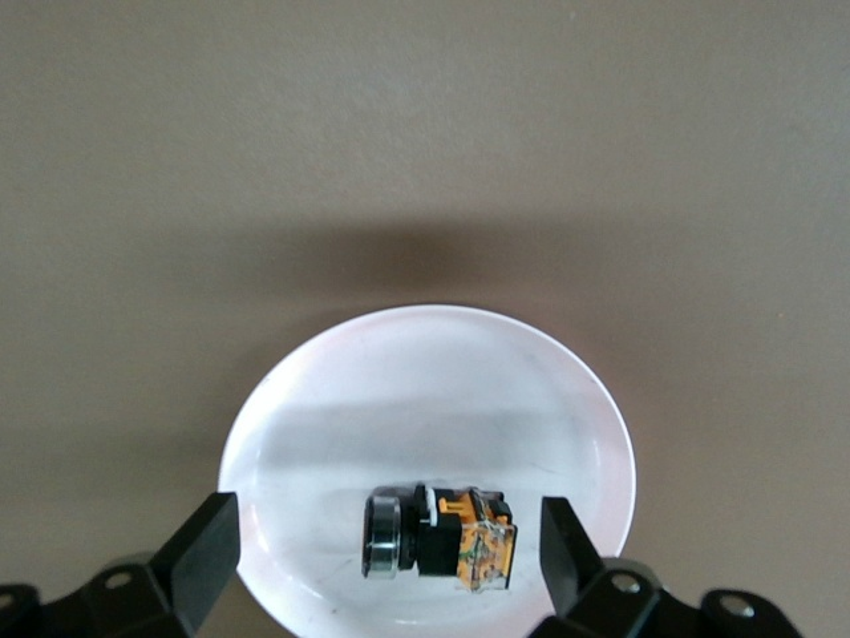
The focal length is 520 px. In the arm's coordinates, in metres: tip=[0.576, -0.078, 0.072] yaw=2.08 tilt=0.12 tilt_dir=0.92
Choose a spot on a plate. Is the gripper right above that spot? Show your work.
Plate: at (438, 395)
Going straight down, the gripper lands at: (395, 418)
Offset right in the picture ≈ 0.020 m
Offset up in the picture ≈ 0.011 m
Picture right, in the arm's axes = (cos(yaw), sin(yaw)) = (cos(2.08), sin(2.08)) = (-0.487, 0.873)
Picture up, in the arm's axes = (-sin(yaw), cos(yaw)) = (-0.873, -0.487)
Move = offset right × picture right + offset up × picture up = 0.020 × (-0.487, 0.873) + 0.011 × (-0.873, -0.487) = (-0.019, 0.012) m
Target = tip + move = (0.576, -0.078) + (-0.019, 0.012) = (0.557, -0.066) m
Length of the move = √((-0.019)² + 0.012²) = 0.022 m
Lined up (within 0.02 m)? 0.022 ≥ 0.02, so no
